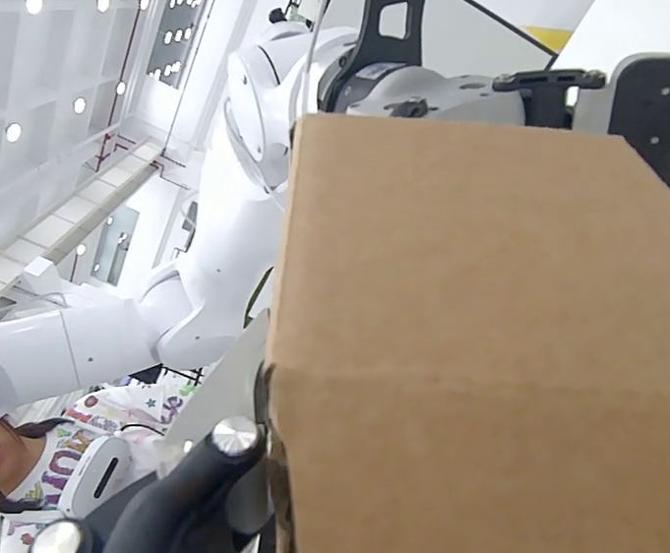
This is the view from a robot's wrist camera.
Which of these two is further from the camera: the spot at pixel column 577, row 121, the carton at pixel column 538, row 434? The spot at pixel column 577, row 121.
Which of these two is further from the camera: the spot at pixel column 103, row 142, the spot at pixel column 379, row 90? The spot at pixel column 103, row 142.
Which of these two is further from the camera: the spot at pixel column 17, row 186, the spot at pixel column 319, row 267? The spot at pixel column 17, row 186.
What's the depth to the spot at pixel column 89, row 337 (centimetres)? 46.4 centimeters.
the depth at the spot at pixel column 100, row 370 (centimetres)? 47.1 centimeters.
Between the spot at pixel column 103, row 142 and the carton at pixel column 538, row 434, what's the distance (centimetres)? 769.8 centimeters.
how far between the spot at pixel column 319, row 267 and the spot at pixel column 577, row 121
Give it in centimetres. 17.0 centimeters.
